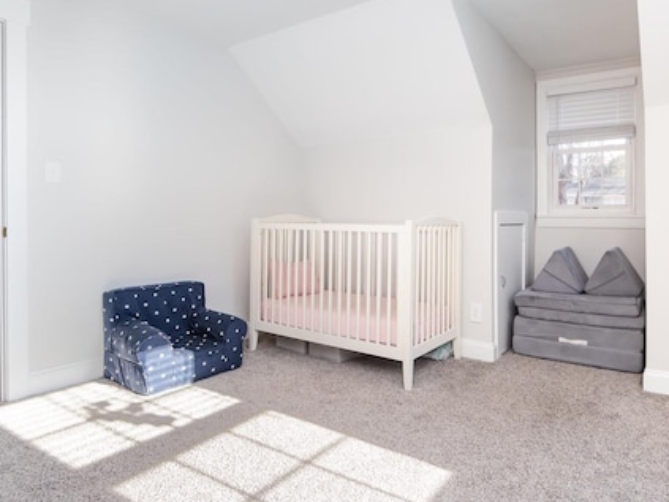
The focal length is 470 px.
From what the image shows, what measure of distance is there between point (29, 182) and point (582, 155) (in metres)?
3.82

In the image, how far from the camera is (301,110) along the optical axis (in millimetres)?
3726

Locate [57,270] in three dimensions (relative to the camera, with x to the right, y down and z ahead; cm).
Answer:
(-148, 9, 274)

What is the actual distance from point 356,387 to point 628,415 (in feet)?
4.46

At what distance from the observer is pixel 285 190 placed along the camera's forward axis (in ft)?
13.1

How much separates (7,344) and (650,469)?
2957mm

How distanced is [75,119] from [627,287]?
3492 mm

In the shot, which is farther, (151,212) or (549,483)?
(151,212)

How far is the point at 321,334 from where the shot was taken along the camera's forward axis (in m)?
3.04

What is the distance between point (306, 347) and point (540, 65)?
2.87 meters

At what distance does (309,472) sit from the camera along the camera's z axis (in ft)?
5.95

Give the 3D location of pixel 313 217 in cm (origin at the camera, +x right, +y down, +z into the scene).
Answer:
(-16, -29, 405)

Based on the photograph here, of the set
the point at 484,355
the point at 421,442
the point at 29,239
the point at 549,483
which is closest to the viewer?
the point at 549,483

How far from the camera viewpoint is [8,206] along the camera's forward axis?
2.54m

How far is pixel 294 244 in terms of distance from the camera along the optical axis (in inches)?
131

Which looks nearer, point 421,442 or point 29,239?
point 421,442

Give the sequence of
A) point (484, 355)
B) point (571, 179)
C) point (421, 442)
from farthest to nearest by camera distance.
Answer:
1. point (571, 179)
2. point (484, 355)
3. point (421, 442)

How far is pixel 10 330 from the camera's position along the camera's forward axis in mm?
2593

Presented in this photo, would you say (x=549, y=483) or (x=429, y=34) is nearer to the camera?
(x=549, y=483)

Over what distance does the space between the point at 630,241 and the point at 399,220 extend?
182 cm

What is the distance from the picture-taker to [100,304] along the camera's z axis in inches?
115

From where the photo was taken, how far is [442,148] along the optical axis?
3274 millimetres

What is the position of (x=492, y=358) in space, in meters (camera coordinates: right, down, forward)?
(1.05, 0.70, 3.08)
